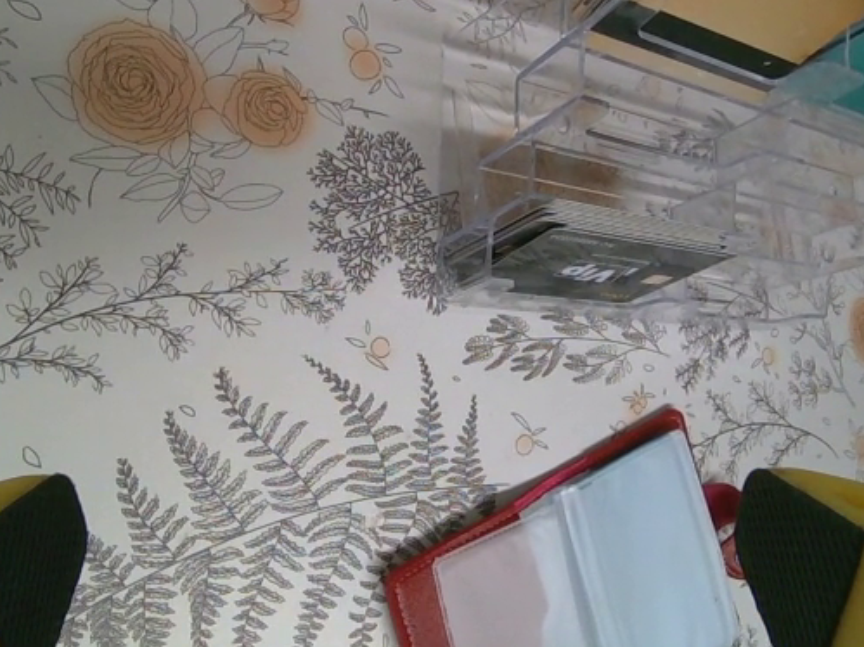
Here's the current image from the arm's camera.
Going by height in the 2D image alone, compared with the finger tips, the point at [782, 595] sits lower.
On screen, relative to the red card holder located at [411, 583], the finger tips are higher.
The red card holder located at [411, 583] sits 15.1 centimeters from the gripper's fingertips.
